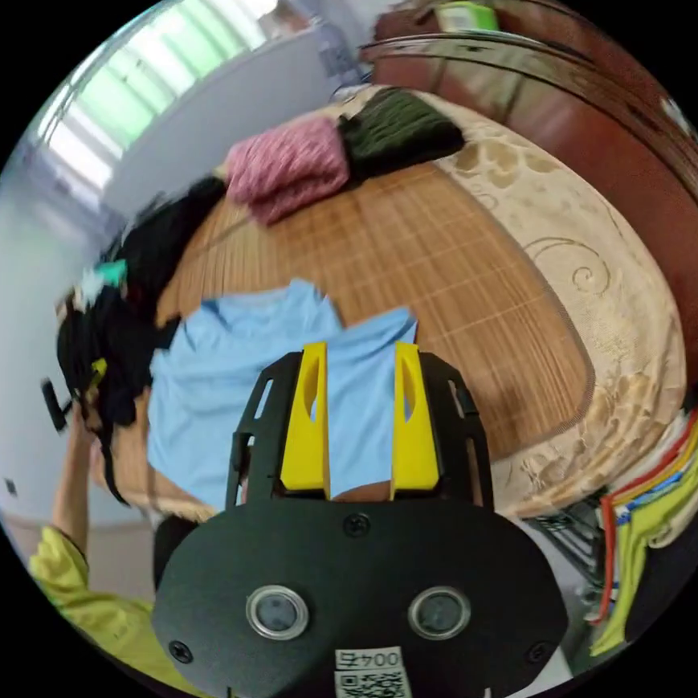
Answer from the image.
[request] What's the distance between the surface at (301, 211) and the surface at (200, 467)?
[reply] 64.5 centimetres
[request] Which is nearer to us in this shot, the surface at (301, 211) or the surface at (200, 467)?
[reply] The surface at (200, 467)
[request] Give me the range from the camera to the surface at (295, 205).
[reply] 48.6 centimetres
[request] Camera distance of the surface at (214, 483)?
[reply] 35.2 centimetres
